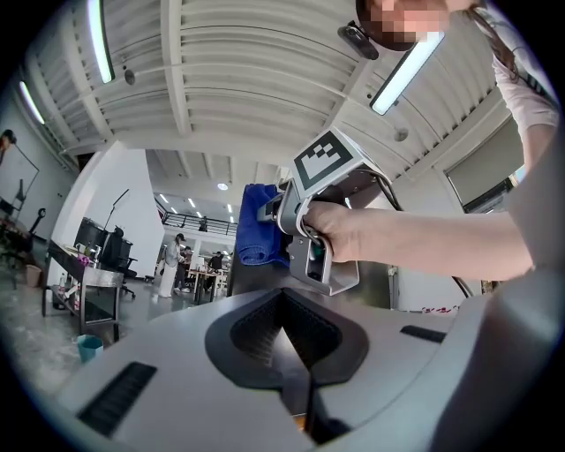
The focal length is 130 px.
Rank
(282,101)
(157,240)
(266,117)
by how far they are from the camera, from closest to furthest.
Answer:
1. (282,101)
2. (266,117)
3. (157,240)

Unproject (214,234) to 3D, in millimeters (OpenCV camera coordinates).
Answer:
(-2723, 396, 5093)

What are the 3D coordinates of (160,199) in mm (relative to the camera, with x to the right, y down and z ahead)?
(-5995, -1231, 5242)

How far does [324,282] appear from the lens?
0.123m

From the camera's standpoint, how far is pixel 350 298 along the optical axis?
0.807ft

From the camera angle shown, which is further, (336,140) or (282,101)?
(282,101)

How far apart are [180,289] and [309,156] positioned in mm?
5390

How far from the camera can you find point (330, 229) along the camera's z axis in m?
0.133

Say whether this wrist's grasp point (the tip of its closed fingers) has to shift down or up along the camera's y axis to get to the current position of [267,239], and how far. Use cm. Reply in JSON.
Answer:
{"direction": "up", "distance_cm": 2.9}

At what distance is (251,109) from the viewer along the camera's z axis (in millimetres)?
1361

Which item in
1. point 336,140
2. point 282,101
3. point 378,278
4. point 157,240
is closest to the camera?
point 336,140

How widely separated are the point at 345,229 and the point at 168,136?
2565 millimetres

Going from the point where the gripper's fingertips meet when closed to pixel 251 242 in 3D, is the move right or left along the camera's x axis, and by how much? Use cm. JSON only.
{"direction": "left", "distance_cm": 5.5}

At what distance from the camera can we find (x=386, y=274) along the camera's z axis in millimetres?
298

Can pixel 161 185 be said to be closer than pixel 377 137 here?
No

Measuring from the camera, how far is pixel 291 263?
15.4 centimetres

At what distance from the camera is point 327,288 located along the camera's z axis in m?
0.116

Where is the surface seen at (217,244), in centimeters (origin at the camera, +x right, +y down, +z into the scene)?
(-264.4, 81.2, 523.4)

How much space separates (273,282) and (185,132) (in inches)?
89.62

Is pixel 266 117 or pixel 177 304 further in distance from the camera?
pixel 177 304

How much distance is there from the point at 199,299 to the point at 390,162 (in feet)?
17.759

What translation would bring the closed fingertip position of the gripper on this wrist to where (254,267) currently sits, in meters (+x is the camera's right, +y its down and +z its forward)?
(-0.055, 0.022, 0.120)

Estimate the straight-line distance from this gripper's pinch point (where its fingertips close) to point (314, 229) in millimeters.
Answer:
67

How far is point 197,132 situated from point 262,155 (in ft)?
3.497

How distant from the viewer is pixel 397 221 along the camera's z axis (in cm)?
9.9

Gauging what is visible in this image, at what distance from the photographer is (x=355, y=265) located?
154mm

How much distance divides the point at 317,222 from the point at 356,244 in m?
0.046
